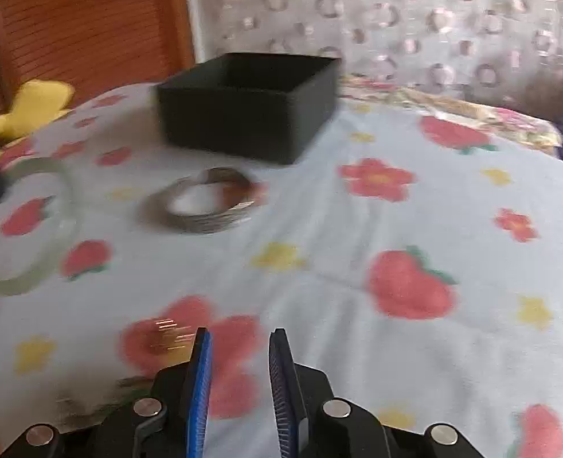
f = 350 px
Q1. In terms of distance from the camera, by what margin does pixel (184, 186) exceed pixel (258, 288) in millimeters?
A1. around 67 millimeters

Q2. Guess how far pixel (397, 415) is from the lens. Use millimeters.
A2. around 121 millimeters

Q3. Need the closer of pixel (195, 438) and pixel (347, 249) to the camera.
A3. pixel (195, 438)

